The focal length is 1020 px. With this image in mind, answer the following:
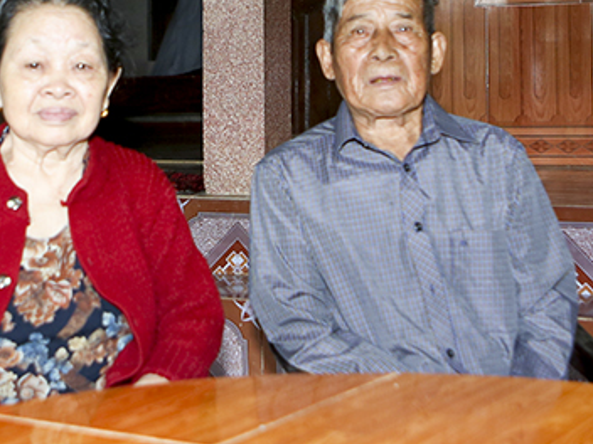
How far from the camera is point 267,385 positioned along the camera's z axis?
1.26 m

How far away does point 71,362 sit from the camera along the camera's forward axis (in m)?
1.71

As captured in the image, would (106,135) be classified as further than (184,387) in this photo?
Yes

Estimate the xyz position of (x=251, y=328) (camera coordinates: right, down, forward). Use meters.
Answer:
(-0.13, 0.31, 3.00)

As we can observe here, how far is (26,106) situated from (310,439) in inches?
36.6

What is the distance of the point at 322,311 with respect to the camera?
1.78 metres

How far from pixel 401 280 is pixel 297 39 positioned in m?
2.99

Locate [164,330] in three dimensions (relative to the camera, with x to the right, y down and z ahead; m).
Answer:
(-0.23, 0.19, 1.78)

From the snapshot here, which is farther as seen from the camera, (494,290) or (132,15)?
(132,15)

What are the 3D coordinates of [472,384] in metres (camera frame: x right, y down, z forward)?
(0.21, 0.20, 1.26)

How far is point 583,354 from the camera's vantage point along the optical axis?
5.59 ft

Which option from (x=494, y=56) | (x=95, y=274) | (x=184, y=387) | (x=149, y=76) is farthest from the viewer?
(x=149, y=76)

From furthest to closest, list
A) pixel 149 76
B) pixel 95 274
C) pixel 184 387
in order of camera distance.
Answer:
pixel 149 76 → pixel 95 274 → pixel 184 387

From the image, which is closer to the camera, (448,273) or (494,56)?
(448,273)

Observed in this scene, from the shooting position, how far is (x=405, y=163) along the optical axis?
6.09 ft

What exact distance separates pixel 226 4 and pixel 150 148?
11.6ft

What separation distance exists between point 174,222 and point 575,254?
1.62 metres

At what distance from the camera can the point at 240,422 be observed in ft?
3.65

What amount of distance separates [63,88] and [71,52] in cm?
7

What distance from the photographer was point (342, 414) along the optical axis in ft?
3.72

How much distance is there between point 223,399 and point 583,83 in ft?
14.7

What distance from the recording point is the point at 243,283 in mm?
3327

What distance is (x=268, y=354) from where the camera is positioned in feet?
6.10
